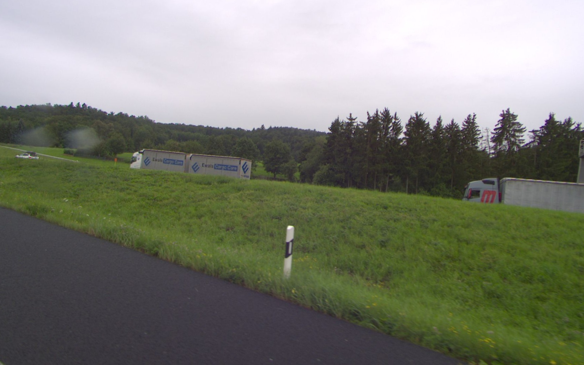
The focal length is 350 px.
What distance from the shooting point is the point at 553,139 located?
64406 mm

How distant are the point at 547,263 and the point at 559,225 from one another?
3498mm

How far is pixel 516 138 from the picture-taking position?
212ft

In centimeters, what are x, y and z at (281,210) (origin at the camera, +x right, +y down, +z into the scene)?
(-35, 93, 1180)

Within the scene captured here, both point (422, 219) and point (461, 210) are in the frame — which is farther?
point (461, 210)

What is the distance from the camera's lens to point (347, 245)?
9066 mm

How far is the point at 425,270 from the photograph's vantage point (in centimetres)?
746

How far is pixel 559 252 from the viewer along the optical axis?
7931 mm

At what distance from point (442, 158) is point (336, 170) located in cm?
1969

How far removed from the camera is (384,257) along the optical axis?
332 inches

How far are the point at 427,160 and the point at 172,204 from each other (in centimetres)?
6122

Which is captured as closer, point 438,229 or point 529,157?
point 438,229

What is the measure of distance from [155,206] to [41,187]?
734 cm

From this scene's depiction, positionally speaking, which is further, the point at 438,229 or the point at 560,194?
the point at 560,194

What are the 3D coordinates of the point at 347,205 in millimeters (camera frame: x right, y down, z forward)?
(1988, 798, 12462)

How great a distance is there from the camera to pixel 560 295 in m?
6.49

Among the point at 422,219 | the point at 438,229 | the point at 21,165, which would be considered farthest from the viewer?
the point at 21,165

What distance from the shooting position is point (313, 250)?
8912 mm

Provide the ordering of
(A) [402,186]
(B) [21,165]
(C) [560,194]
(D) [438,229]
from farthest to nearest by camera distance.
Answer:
(A) [402,186] > (C) [560,194] > (B) [21,165] > (D) [438,229]

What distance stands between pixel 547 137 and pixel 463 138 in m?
15.6

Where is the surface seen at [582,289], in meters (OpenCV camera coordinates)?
(5.57, 1.98, 6.62)

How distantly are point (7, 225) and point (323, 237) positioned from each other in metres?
7.26

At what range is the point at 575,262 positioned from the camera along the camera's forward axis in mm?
7531
